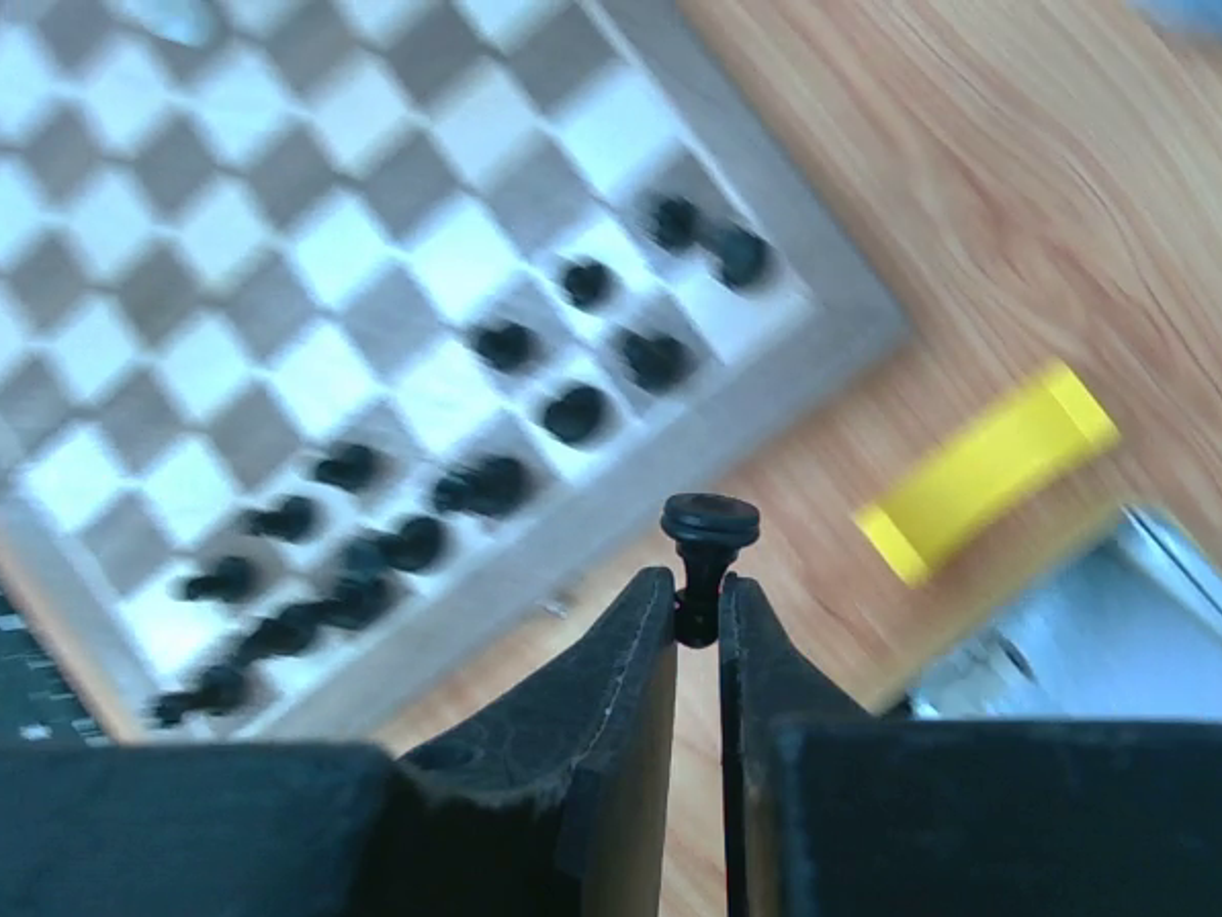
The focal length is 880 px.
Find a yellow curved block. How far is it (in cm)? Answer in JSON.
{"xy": [1044, 428], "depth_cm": 25.7}
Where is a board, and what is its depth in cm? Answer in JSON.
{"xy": [213, 236], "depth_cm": 28.4}
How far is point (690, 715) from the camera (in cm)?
29.6
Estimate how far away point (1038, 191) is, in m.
0.27
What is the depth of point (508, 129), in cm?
26.8
